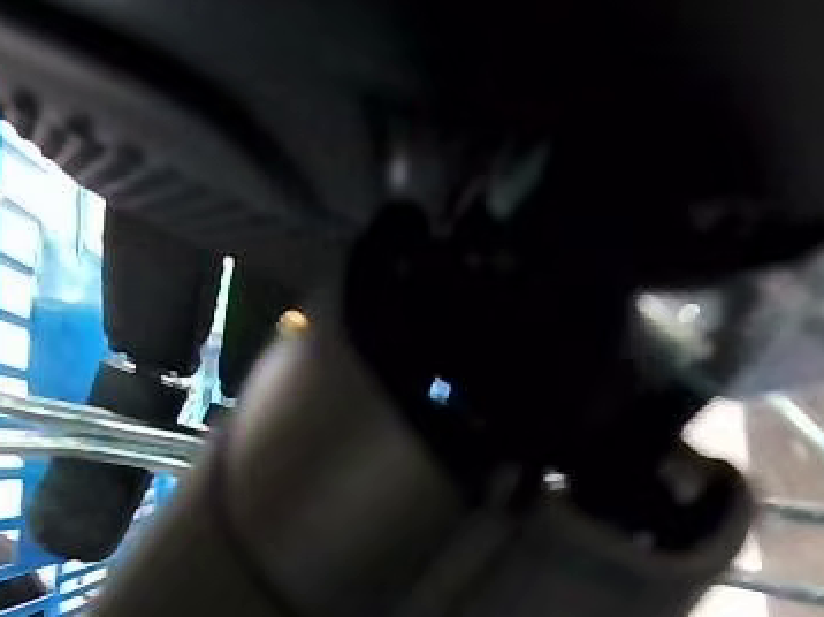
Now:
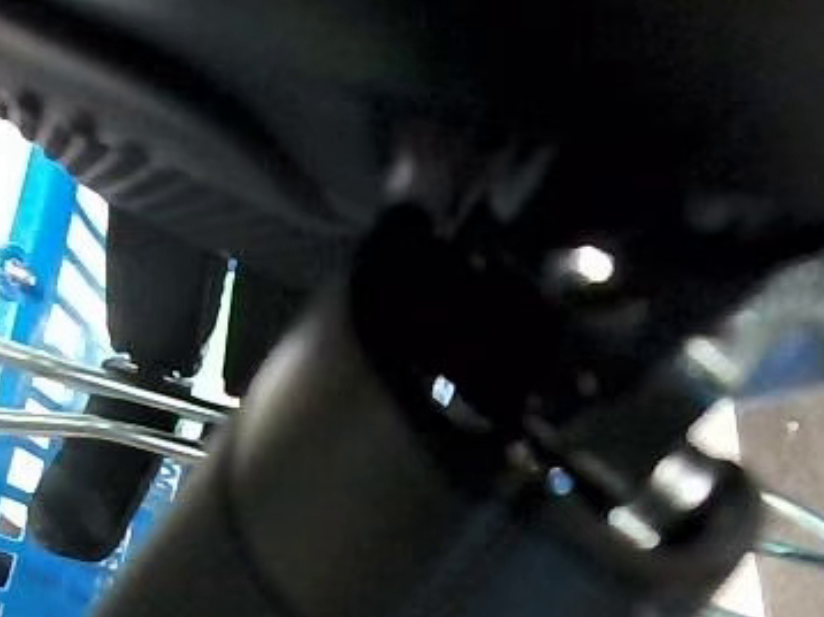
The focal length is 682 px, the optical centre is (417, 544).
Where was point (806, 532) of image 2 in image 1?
[809, 554]
